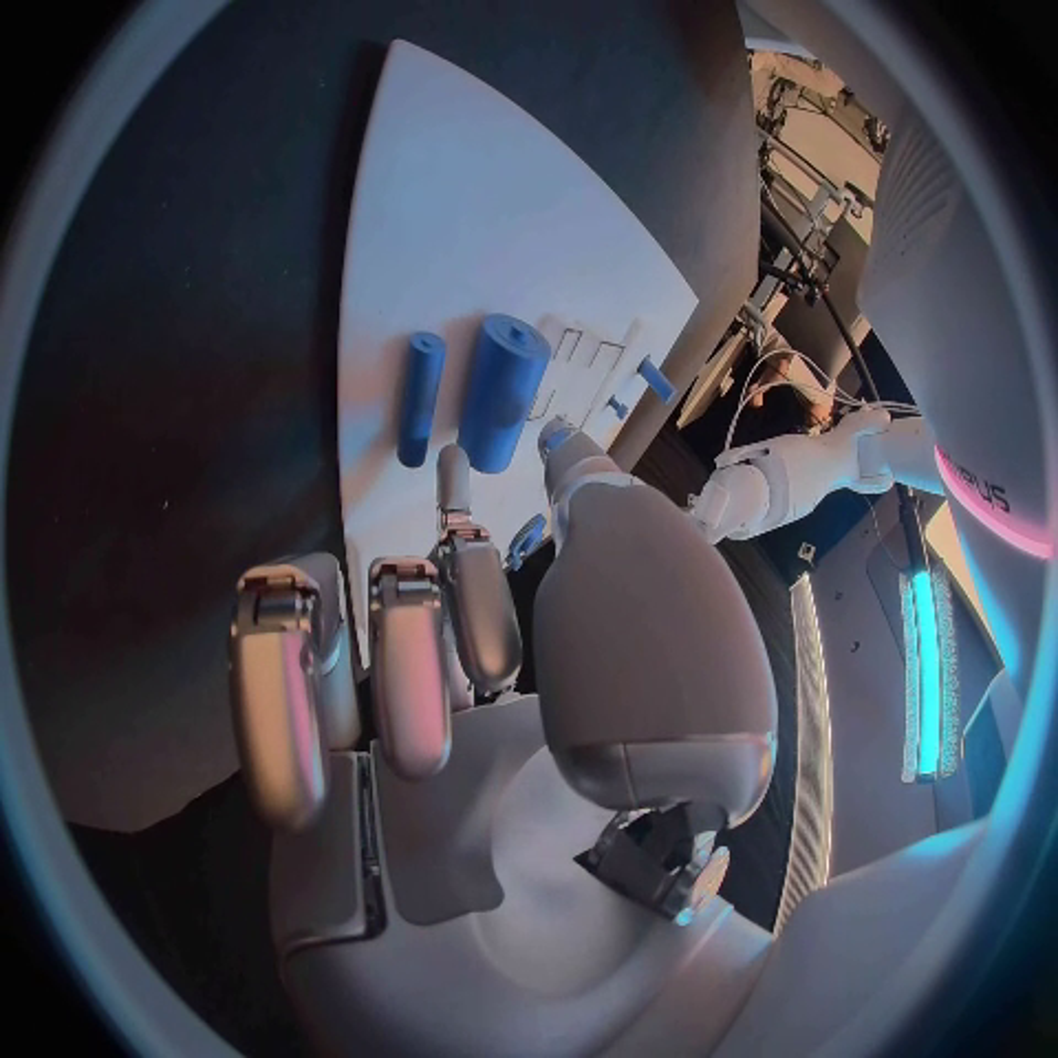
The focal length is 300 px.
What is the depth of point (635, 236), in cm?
14.4
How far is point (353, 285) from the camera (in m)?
0.07
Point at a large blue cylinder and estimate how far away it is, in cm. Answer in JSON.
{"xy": [501, 391], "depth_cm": 12.1}
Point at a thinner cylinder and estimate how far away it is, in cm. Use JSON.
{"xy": [422, 397], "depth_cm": 11.0}
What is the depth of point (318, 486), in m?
0.12
